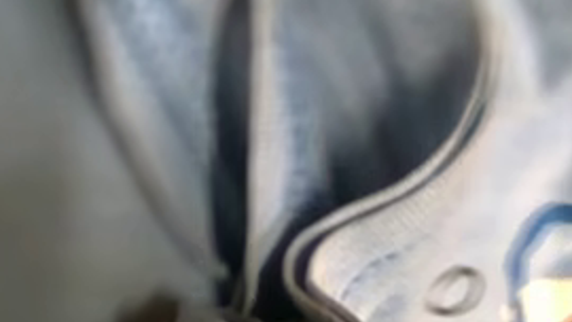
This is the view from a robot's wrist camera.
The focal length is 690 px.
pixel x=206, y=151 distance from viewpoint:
11.9 centimetres
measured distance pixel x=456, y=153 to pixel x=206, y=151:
4.8 centimetres
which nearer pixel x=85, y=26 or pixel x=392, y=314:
pixel x=85, y=26
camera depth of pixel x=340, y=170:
12.6 centimetres
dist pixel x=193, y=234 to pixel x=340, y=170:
2.9 centimetres
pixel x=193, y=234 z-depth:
12.3 centimetres
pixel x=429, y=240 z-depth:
14.1 centimetres
